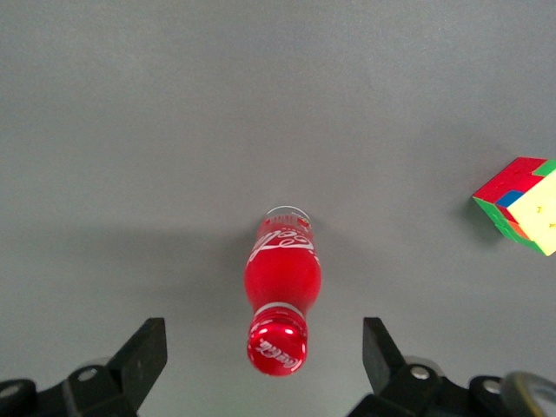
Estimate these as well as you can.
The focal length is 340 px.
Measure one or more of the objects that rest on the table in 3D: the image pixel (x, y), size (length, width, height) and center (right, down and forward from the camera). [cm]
red coca-cola bottle: [282, 281]; [4.5, 4.3, 17.9]; [0.5, 3.8, 23.9] cm

